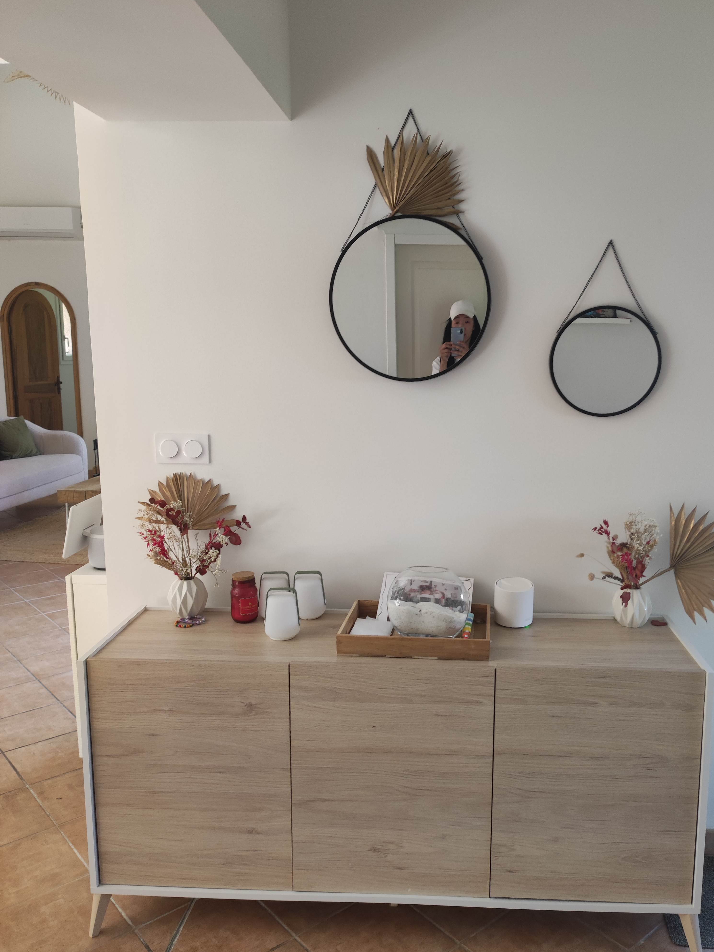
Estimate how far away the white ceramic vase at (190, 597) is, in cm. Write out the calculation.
Edge pixels: (187, 579), (187, 618)
Physical size ≈ 11.5 cm
Size in the image = 618 - 579 = 39 px
Focal length ≈ 800 px
Distance = focal length * physical size / size in the image = 800 * 11.5 / 39 = 235.9 cm
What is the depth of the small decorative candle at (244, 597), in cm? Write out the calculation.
Edge pixels: (243, 570), (244, 623)
Physical size ≈ 15.2 cm
Size in the image = sqrt((244 - 243)^2 + (623 - 570)^2) = 53 px
Distance = focal length * physical size / size in the image = 800 * 15.2 / 53 = 229.4 cm
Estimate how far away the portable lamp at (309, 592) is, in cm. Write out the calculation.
Edge pixels: (306, 571), (312, 619)
Physical size ≈ 14.1 cm
Size in the image = sqrt((312 - 306)^2 + (619 - 571)^2) = 48 px
Distance = focal length * physical size / size in the image = 800 * 14.1 / 48 = 235.0 cm
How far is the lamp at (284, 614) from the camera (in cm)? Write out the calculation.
Edge pixels: (281, 587), (281, 640)
Physical size ≈ 14.2 cm
Size in the image = 640 - 587 = 53 px
Distance = focal length * physical size / size in the image = 800 * 14.2 / 53 = 214.3 cm
